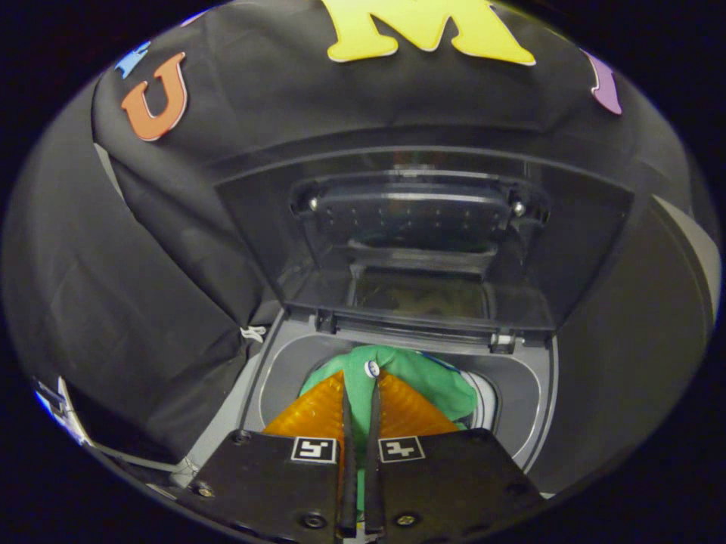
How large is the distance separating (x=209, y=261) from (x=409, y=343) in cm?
88.0

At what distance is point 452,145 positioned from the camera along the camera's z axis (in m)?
0.399

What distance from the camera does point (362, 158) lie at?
0.436 ft

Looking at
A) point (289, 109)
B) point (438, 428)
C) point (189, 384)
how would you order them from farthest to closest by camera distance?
point (189, 384)
point (289, 109)
point (438, 428)

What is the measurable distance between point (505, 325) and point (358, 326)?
6.27 inches

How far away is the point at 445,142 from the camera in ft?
1.299

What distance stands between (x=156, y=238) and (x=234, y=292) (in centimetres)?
44.0

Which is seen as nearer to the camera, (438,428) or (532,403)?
(438,428)

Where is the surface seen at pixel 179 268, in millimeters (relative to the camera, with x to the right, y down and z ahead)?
(-696, -23, 757)

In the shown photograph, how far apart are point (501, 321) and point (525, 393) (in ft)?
0.341

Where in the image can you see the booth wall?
[122,249]

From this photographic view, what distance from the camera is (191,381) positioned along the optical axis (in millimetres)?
840

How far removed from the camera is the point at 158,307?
705 mm

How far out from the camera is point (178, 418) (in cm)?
67.1

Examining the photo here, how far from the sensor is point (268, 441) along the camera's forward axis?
0.063 metres

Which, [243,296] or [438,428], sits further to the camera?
[243,296]

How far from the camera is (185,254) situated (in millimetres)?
767

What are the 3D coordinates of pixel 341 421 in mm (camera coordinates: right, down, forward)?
(-9, 73, 87)
